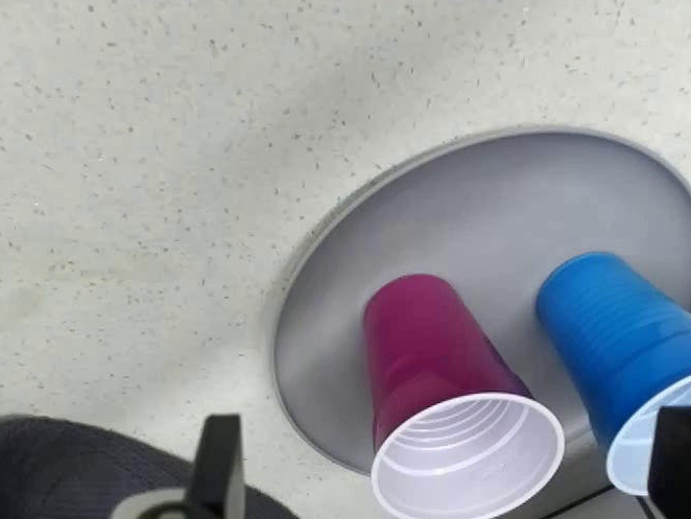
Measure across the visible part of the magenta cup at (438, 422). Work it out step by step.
Physical span ≈ 12.3 cm
Endpoints: (363, 328), (508, 510)
Apparent span = √((508 - 363)² + (510 - 328)²) = 233 px
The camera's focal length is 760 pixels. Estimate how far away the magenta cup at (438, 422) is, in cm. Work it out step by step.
Depth = focal length × physical span / apparent span = 760 × 12.3 / 233 = 40.1 cm
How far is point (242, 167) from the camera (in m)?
0.374
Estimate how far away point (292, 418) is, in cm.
47.5
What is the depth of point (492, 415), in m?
0.411
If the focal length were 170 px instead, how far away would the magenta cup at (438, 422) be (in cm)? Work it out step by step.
Depth = focal length × physical span / apparent span = 170 × 12.3 / 233 = 9.0 cm
